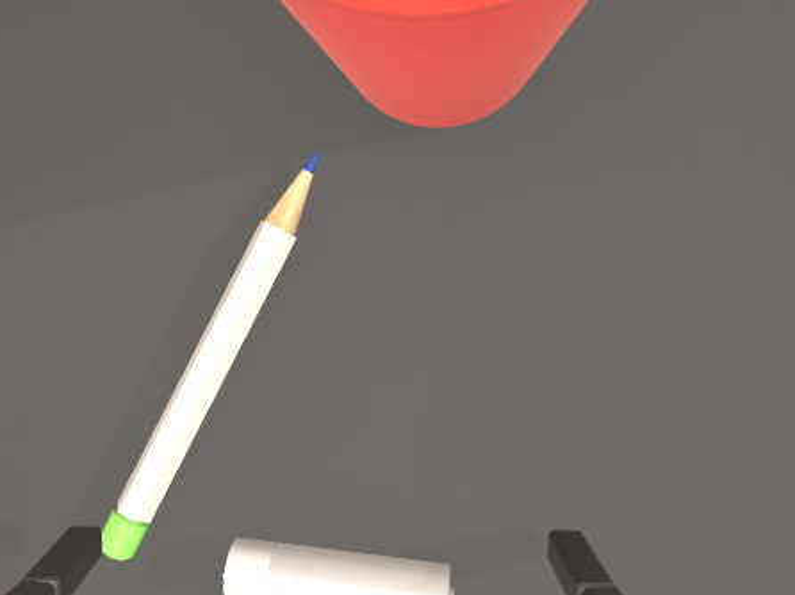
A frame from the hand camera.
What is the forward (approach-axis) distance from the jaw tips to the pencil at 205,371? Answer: I'd say 0.4 inches.
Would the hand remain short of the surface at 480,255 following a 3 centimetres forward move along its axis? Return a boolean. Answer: false
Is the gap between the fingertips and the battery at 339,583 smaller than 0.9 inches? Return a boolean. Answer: true
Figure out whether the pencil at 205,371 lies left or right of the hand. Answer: Going by the photo, left.
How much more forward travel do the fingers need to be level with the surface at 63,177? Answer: Around 1.2 inches to go.
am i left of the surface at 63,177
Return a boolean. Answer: false
